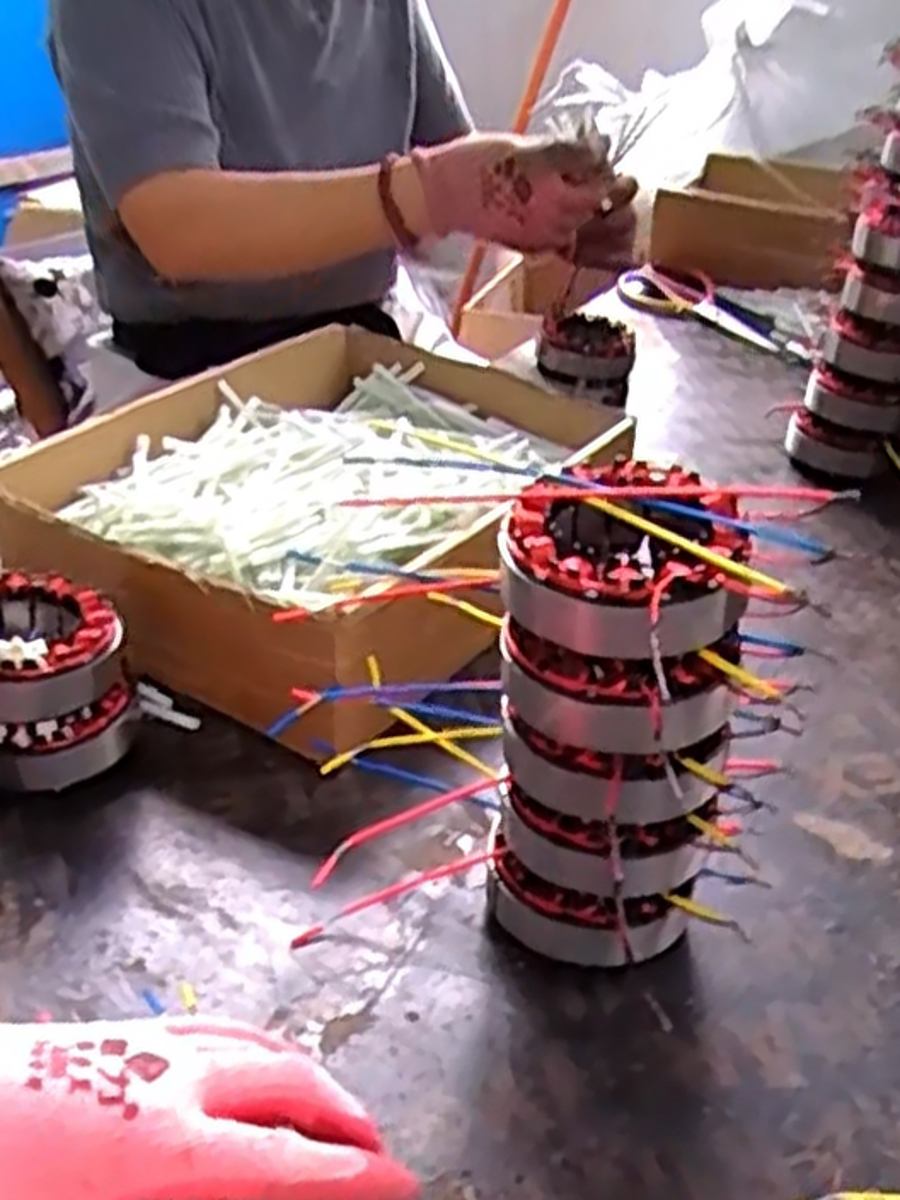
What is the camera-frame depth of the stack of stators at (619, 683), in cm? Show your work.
Opposite edges: (628, 459), (610, 967)
Real size parallel to the image plane ≈ 19.8 cm
Size in the image = √((628 − 610)² + (967 − 459)²) = 508 px
Focal length ≈ 1180 px
Depth = focal length × real size / size in the image = 1180 × 19.8 / 508 = 46.0 cm
